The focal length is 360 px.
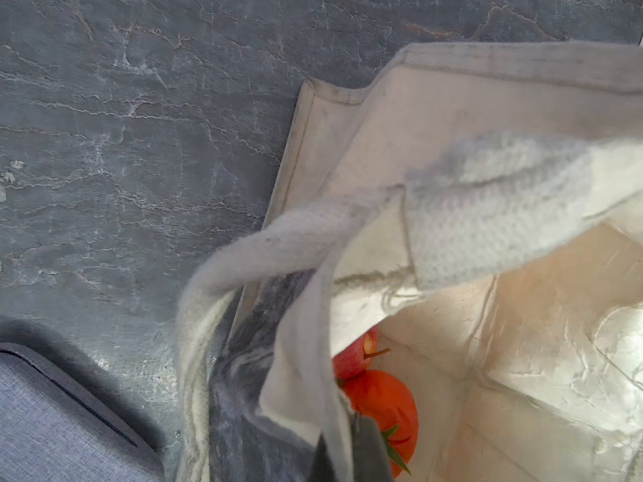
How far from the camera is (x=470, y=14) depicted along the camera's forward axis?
0.344 m

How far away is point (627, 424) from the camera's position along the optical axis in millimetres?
230

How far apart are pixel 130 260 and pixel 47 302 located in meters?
0.060

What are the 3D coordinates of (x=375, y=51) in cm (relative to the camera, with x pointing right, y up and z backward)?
(5.0, 15.8, -32.0)

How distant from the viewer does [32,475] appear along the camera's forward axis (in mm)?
262

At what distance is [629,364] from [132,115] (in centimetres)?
37.2

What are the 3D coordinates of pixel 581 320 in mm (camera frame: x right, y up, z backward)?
(180, -51, -241)

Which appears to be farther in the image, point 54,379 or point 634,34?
point 634,34

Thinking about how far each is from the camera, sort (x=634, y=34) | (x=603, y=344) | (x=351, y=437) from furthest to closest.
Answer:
(x=634, y=34) > (x=603, y=344) > (x=351, y=437)

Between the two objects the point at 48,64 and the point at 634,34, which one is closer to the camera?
the point at 48,64

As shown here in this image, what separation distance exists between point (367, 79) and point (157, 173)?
191 millimetres

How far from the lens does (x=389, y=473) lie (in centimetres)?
7.5

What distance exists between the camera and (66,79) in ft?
0.846

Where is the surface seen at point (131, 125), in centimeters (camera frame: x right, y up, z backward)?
(-13.8, 7.9, -27.3)

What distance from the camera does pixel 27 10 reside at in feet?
0.808

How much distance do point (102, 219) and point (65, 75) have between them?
0.094 meters

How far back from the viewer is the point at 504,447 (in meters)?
0.293

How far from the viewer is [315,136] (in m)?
0.310

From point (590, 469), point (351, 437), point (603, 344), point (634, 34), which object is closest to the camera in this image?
point (351, 437)

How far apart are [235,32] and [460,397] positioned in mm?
350

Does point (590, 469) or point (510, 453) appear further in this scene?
point (510, 453)

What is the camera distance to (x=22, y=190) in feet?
0.851

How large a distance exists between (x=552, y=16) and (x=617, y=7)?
0.105 metres
